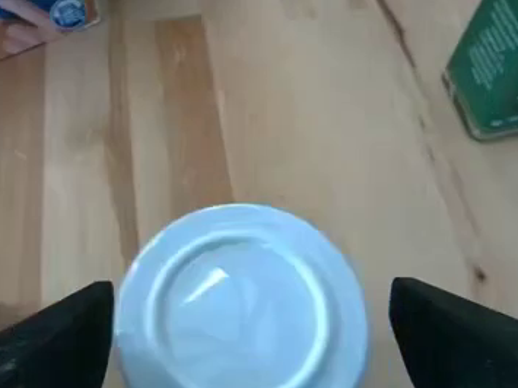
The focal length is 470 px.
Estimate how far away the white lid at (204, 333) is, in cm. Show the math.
Physical size ≈ 4.5 cm
Edge pixels: (114, 333), (368, 333)
Size in the image = 368 − 114 = 254 px
Distance = focal length × physical size / size in the image = 470 × 4.5 / 254 = 8.3 cm
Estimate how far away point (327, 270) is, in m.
0.085
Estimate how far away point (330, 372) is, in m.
0.078
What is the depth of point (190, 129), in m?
0.229
